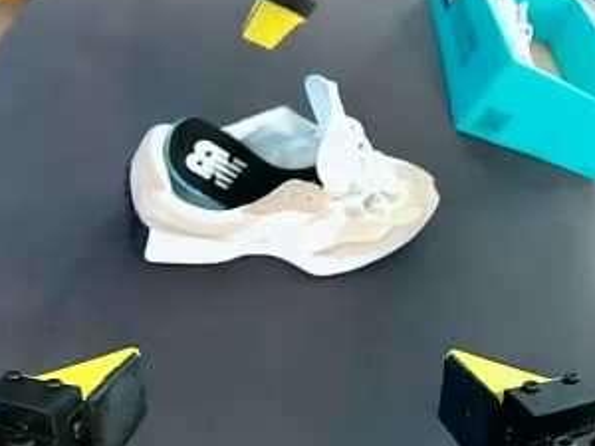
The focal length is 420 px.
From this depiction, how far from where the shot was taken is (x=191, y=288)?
356 mm

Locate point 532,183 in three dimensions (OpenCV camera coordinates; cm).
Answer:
(32.9, -5.3, 51.8)

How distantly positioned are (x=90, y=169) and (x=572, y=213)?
24.60 inches

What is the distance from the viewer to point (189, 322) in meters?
0.342

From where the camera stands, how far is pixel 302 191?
0.985ft

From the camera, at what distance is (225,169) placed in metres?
0.319

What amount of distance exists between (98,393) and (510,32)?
666 millimetres

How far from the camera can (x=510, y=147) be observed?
534mm

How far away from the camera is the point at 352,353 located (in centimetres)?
36.2

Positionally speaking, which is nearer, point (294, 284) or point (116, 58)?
point (294, 284)

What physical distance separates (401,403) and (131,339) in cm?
24.5

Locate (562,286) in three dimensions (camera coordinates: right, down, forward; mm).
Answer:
(337, 84, 453)

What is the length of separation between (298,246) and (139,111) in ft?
0.766

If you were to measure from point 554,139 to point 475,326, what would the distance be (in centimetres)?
30.4

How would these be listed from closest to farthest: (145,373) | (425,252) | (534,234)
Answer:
1. (145,373)
2. (425,252)
3. (534,234)

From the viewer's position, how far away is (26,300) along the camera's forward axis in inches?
12.26

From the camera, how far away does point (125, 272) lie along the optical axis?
0.347m

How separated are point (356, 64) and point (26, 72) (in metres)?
0.434

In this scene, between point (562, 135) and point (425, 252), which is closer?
point (425, 252)

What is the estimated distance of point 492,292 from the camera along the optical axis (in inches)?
16.70

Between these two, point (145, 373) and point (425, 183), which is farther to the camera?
point (425, 183)

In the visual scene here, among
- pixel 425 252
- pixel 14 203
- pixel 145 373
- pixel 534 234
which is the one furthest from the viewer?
pixel 534 234

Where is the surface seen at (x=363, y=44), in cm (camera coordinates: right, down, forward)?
(9.7, -25.8, 56.1)
